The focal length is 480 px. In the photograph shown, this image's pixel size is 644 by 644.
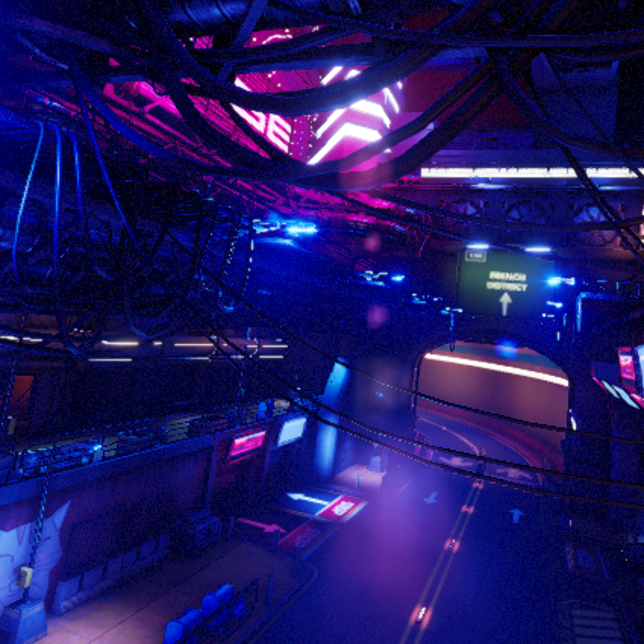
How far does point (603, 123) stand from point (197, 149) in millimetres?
39455

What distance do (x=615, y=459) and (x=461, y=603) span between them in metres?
16.7

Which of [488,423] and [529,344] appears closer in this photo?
[529,344]

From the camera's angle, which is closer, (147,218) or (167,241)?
(147,218)

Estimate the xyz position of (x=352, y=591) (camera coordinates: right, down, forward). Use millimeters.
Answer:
(1421, 11066, 21372)

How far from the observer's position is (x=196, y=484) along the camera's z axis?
82.2 feet

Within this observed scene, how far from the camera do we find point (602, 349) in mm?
27168

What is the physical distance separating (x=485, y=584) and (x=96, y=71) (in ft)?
80.3

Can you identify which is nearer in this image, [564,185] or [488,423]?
[564,185]

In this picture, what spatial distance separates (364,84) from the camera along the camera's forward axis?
4538mm

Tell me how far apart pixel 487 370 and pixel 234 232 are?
61459mm

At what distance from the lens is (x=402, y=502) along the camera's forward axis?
32.7 m

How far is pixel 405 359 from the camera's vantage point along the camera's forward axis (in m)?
39.7

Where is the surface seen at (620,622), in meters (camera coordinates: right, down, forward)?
(12.57, 12.44, 20.35)

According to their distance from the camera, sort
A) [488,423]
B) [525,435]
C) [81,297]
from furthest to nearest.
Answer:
[488,423], [525,435], [81,297]

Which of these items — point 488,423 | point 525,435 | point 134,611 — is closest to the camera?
point 134,611

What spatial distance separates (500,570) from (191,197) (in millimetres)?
23891

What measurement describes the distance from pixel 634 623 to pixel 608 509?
12936 mm

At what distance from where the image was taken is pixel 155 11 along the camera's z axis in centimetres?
576

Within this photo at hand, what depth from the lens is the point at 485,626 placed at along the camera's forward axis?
63.8 feet

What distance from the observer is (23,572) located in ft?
55.0

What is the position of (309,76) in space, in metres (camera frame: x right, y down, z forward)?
(-0.90, -20.21, 38.23)

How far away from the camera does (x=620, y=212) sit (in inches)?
1383
